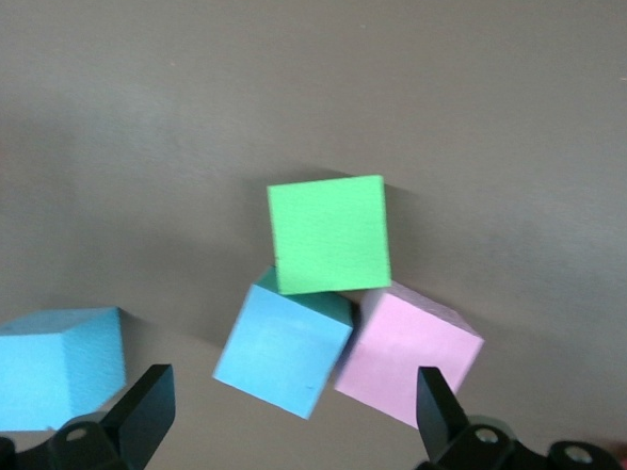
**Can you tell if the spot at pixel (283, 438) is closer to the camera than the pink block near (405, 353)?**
nope

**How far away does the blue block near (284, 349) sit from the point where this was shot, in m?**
roughly 0.233 meters

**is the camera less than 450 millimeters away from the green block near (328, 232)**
yep

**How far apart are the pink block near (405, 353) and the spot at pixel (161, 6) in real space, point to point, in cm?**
roughly 27.0 centimeters

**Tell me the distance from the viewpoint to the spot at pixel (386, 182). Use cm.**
roughly 27.6 centimeters

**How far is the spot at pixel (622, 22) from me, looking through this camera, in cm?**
roughly 25.4 centimeters

